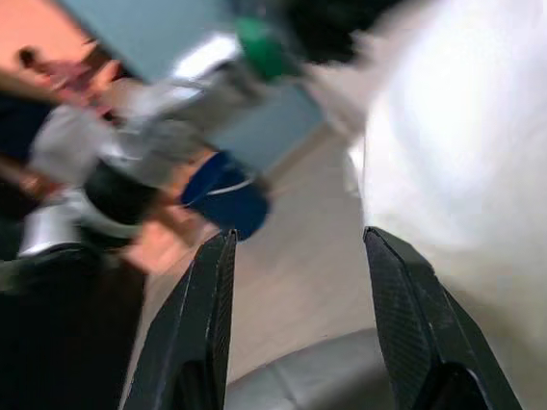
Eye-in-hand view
please estimate depth for the spot at x=57, y=210
I need it in cm. Just the number.
Answer: 29.6
Which is closest to the camera between the spot at x=503, y=402 and the spot at x=211, y=60?
Answer: spot at x=503, y=402
Looking at this photo, what's the depth of the spot at x=177, y=364 (cm)? Just the number.
Answer: 6.5
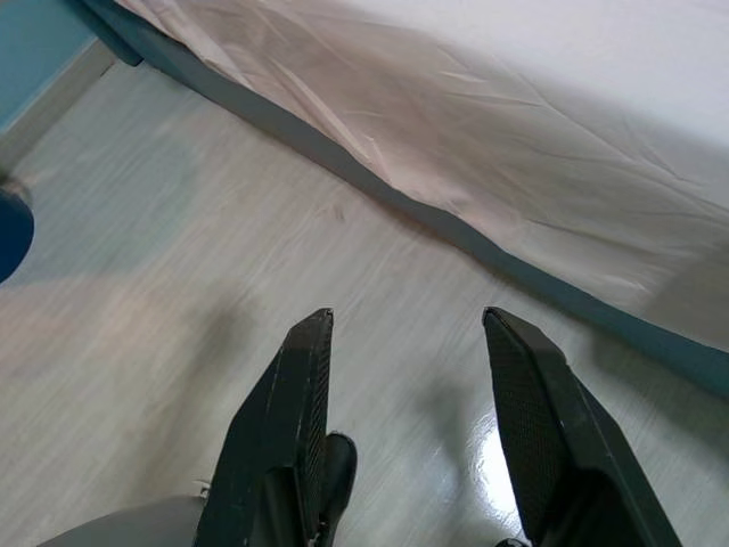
please estimate depth for the spot at x=230, y=193
I need it in cm. Just the number.
Answer: 88.6
Which is closest to the camera between the spot at x=76, y=229 and the spot at x=647, y=451?
Answer: spot at x=647, y=451
Looking at this photo, what's the depth of the spot at x=84, y=392 (cm)? Just the number.
Answer: 81.6
